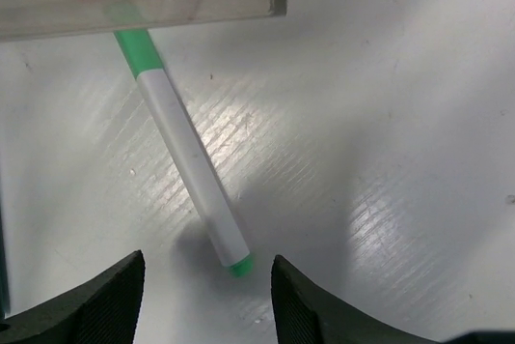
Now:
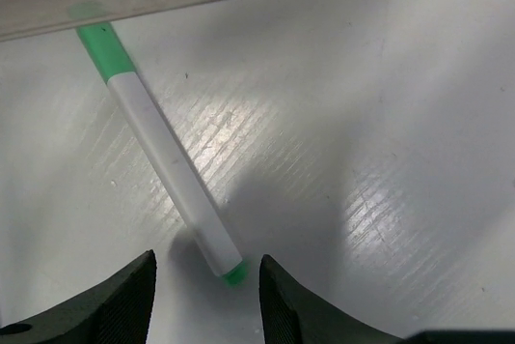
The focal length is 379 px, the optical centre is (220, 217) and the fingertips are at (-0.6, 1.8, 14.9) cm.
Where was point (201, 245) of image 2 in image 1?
[212, 236]
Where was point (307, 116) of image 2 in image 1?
[320, 123]
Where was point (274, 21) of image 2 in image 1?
[297, 34]
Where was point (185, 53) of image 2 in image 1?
[211, 56]
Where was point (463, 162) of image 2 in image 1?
[462, 177]
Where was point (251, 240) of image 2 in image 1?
[259, 234]
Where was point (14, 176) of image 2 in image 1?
[37, 158]
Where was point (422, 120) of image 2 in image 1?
[428, 135]
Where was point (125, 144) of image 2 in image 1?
[148, 136]
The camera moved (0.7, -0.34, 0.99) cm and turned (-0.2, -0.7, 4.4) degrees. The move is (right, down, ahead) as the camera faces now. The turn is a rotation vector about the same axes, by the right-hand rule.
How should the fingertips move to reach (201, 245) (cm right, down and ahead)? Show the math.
Match in image 1: (212, 236)
Lens distortion: small
Corrected for the turn = (212, 236) rotated by (0.2, 0.7, -4.4) degrees = (218, 235)
Disparity in x = 218 - 201 = 17 px
Pixels from centre = 218 - 220 = -2 px
Depth = (focal length * move right - pixels from centre * move ahead) / disparity = (379 * 0.7 - (-2) * 0.99) / 17 = (265.3 - (-1.98)) / 17 = 267.28 / 17 = 15.7 cm
Right of the camera = (x - centre x) * depth / focal length = (201 - 220) * 15.7 / 379 = -0.8 cm
Down from the camera = (y - centre y) * depth / focal length = (245 - 217) * 15.7 / 379 = 1.2 cm
Offset = (right, down, depth) - fingertips = (-0.8, 1.2, 15.7) - (-0.6, 1.8, 14.9) = (-0.2, -0.6, 0.8) cm
Between the fingers? maybe
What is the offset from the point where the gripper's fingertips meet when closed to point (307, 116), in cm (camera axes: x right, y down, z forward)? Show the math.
Match in image 1: (320, 123)
Lens distortion: small, but the shift is too small to rely on once the turn is undone
Depth by eye ~ 13.9 cm
Right of the camera = (x - centre x) * depth / focal length = (307 - 220) * 13.9 / 379 = 3.2 cm
Down from the camera = (y - centre y) * depth / focal length = (116 - 217) * 13.9 / 379 = -3.7 cm
Offset = (right, down, depth) - fingertips = (3.2, -3.7, 13.9) - (-0.6, 1.8, 14.9) = (3.8, -5.5, -1.0) cm
Between the fingers? no
